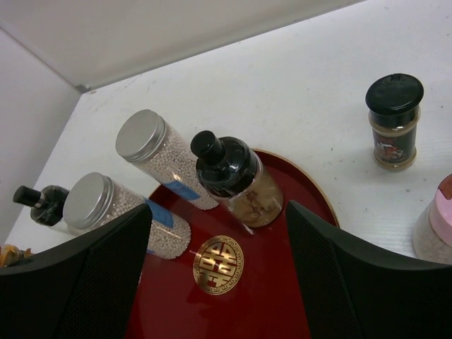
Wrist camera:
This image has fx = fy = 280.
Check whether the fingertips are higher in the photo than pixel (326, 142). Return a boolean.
False
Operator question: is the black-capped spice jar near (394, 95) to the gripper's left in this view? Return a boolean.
False
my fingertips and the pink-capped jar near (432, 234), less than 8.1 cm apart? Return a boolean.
False
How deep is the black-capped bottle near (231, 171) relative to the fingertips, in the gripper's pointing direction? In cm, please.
About 8.2 cm
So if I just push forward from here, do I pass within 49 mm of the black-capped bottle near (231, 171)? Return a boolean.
False
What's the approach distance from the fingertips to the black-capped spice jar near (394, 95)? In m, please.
About 0.107 m
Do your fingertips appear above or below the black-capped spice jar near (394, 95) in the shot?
Below
